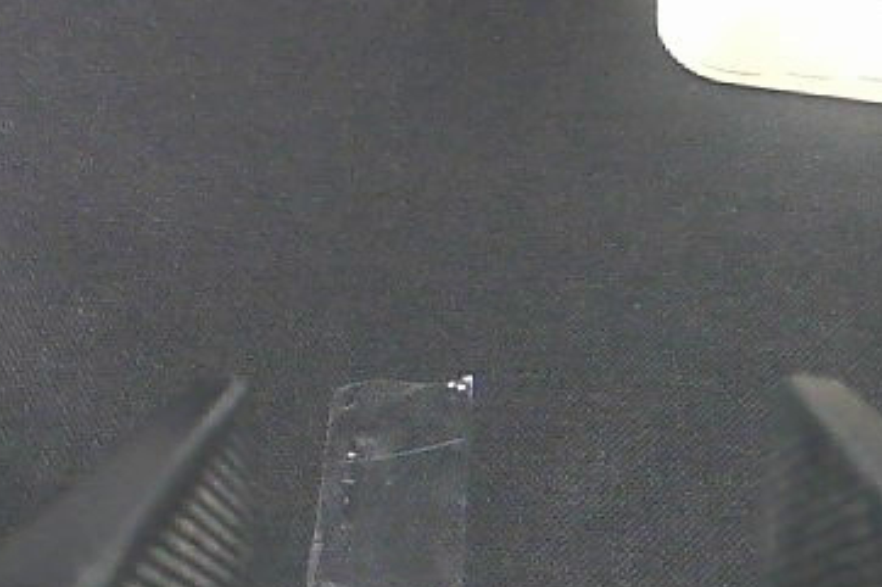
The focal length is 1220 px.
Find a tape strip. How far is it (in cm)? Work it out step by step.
Location: (388, 561)
Opposite edges: (309, 571), (464, 582)
Span in pixels = √((464 − 309)² + (582 − 571)²) = 155 px
Real span ≈ 4.5 cm
Depth = focal length × real span ÷ span in pixels = 1220 × 4.5 ÷ 155 = 35.4 cm
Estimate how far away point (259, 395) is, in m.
0.384
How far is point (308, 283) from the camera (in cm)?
41.0
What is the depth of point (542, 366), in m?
0.390
